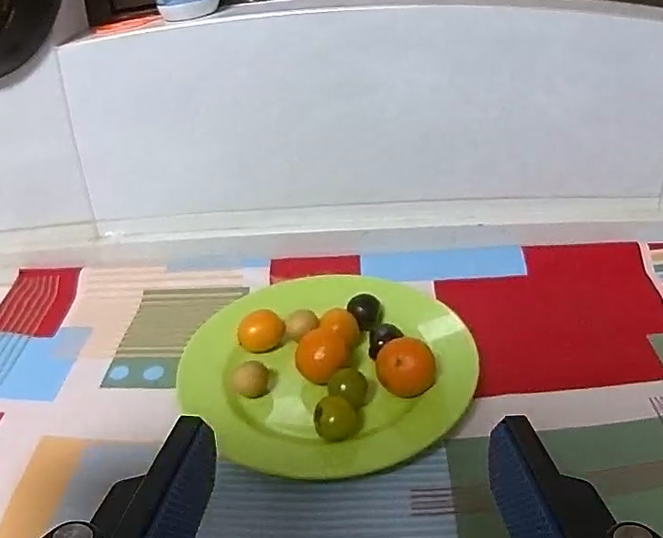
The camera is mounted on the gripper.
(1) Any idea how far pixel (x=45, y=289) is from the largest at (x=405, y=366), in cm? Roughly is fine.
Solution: 39 cm.
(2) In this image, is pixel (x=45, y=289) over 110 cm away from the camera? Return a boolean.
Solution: False
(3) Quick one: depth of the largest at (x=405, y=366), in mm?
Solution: 369 mm.
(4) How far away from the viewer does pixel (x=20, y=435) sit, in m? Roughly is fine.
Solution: 0.37 m.
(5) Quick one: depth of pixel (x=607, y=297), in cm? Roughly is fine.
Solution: 46 cm.
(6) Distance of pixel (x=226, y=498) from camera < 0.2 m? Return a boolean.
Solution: False
